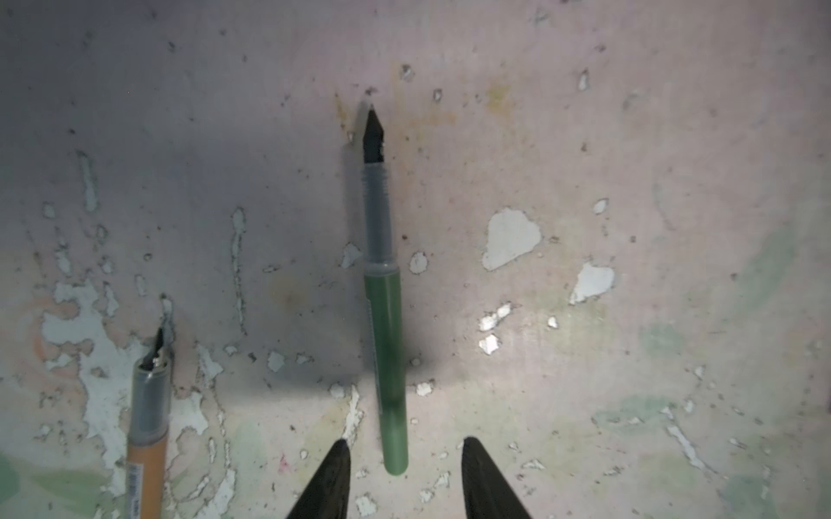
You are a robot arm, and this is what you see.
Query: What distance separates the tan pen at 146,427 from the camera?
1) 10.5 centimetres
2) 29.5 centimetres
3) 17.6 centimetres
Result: 1)
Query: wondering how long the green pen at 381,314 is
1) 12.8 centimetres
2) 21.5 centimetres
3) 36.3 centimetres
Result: 1)
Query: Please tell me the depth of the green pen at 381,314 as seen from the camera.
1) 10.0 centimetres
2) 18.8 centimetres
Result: 1)
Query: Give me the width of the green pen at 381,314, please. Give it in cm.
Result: 1.2 centimetres
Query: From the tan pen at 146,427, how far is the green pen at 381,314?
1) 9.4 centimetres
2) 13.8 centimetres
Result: 1)
